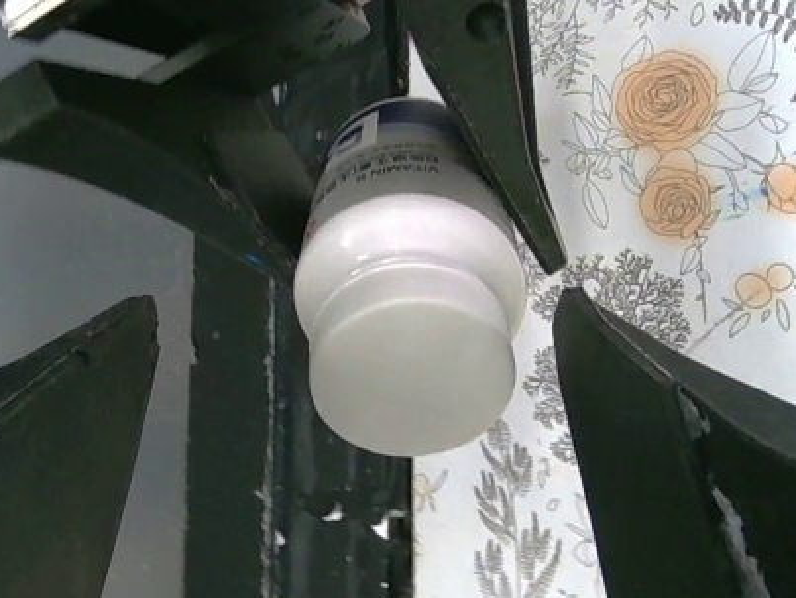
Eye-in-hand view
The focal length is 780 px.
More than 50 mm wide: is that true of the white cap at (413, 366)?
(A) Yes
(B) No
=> B
